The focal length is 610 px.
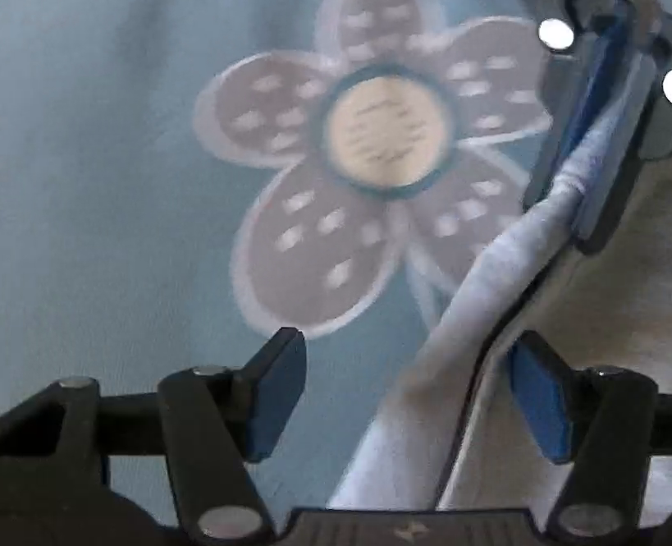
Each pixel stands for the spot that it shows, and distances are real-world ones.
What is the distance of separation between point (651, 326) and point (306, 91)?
0.15 m

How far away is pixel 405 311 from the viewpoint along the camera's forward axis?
19.5 centimetres

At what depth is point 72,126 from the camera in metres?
0.23

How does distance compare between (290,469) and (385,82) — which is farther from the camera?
(385,82)

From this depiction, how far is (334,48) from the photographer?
0.23 m

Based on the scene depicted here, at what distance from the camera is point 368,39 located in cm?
23.6

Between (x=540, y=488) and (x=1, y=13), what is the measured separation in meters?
0.31

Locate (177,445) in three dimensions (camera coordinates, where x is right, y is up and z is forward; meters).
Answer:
(-0.024, -0.026, 0.086)

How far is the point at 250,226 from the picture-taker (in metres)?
0.21

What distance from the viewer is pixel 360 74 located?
0.23 meters

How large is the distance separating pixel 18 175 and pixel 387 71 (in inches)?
6.09

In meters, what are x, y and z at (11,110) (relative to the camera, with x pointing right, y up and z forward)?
(-0.144, 0.065, 0.234)

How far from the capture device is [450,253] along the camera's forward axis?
0.661ft

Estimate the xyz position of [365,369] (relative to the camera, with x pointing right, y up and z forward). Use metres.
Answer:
(0.009, -0.030, 0.189)

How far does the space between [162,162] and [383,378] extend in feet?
0.37

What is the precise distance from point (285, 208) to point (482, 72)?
9.5 cm

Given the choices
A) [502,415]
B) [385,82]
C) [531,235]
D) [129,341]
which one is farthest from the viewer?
[385,82]

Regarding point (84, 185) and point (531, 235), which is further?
point (84, 185)

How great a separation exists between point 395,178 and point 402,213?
14 mm

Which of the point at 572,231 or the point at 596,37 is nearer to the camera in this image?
the point at 596,37

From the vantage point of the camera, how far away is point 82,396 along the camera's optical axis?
99mm

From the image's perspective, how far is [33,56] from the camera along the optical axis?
0.801ft

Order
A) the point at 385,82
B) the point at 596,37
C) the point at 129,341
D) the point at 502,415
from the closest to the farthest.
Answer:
the point at 596,37 < the point at 502,415 < the point at 129,341 < the point at 385,82
